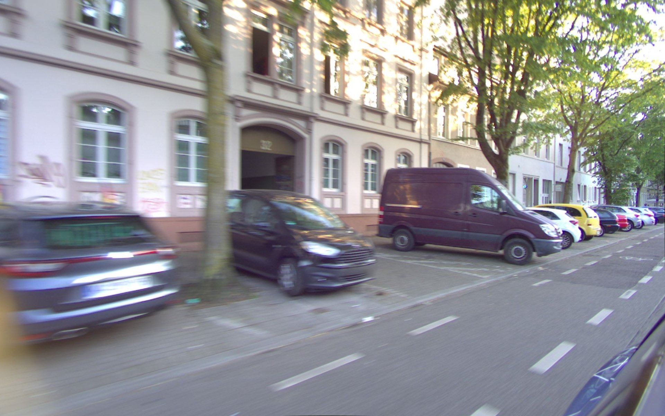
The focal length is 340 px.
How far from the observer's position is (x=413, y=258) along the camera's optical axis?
925cm

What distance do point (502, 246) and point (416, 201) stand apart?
2.69m

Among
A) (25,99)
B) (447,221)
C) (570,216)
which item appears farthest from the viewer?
(570,216)

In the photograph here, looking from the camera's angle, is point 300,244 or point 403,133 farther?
point 403,133

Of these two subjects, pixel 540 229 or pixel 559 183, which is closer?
pixel 540 229

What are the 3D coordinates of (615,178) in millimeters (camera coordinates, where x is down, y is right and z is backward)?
(-1683, 19704, -23553)

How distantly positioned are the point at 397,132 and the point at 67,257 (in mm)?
14091

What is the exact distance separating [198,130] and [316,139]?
417cm

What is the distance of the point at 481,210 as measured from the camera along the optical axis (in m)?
9.65

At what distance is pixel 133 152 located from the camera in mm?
8878

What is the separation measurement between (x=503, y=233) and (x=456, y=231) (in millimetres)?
1224

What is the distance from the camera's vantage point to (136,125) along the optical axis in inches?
352

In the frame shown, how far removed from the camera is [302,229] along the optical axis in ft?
18.5

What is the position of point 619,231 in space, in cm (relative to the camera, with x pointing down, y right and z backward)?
(150, 1626, -1921)

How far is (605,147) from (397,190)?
20004 mm

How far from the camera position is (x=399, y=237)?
1101cm

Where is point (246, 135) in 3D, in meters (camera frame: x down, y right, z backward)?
(-2.21, -2.75, -11.54)

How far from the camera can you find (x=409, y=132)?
16.3m

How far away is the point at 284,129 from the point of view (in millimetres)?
12417

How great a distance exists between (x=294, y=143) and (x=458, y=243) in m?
6.62

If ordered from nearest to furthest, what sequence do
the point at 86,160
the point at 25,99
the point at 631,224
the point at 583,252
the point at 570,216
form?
the point at 25,99
the point at 86,160
the point at 583,252
the point at 570,216
the point at 631,224

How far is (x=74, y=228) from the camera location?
3294 mm

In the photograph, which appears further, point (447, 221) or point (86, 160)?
point (447, 221)
